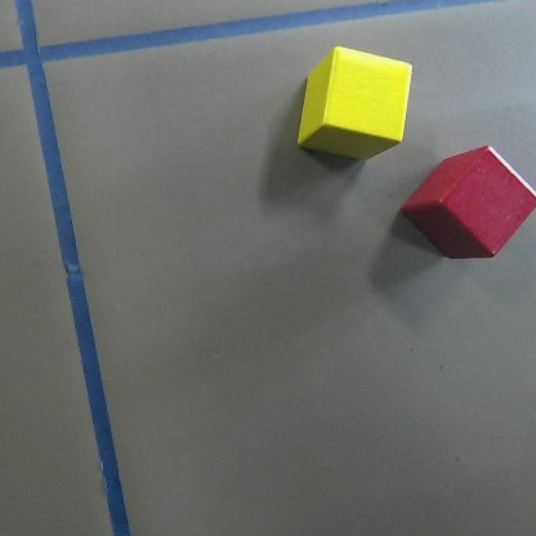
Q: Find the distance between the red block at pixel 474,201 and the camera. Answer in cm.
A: 35.5 cm
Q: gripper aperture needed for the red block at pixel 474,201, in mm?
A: 66 mm
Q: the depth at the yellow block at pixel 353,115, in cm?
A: 34.7 cm
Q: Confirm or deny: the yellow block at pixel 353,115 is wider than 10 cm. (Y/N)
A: N
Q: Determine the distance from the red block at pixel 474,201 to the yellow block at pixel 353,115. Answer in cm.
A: 8.9 cm
